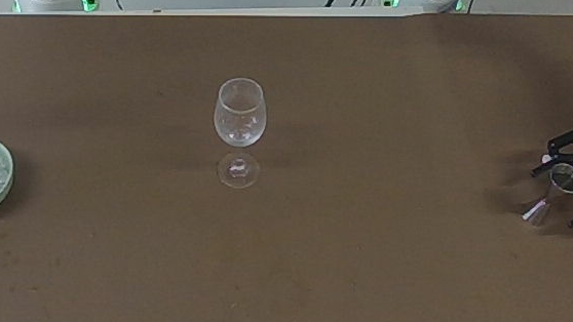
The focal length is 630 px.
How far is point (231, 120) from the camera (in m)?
0.93
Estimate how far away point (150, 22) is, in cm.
123.4
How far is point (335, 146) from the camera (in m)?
1.07
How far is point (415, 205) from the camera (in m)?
1.01
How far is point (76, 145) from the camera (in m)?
1.06
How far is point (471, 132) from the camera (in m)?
1.08
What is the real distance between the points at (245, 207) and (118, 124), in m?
0.27
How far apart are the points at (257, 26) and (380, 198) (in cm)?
43.2
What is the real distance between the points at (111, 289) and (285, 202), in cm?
29.8
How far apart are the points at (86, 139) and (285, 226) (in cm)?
36.8
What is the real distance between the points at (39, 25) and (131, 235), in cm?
50.2
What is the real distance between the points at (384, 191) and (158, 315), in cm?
40.6
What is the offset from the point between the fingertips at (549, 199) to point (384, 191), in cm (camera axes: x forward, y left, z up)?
5.8, 23.9, 0.8
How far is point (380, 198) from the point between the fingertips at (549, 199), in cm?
25.3
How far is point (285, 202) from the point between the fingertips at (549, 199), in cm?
40.3
